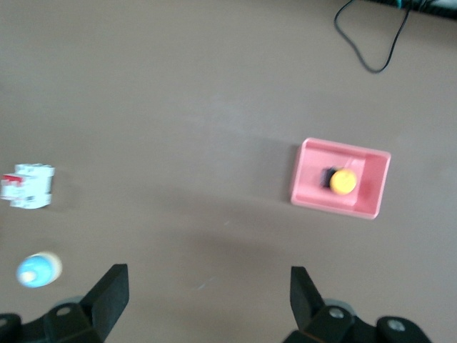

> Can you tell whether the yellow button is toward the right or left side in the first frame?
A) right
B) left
A
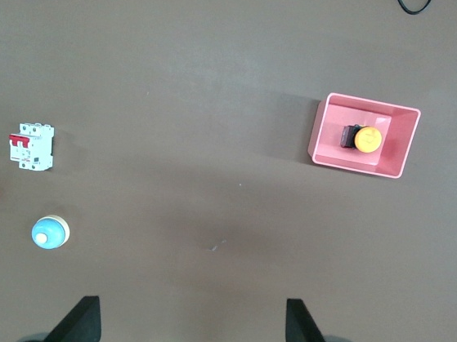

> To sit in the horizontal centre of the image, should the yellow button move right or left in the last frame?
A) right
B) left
B
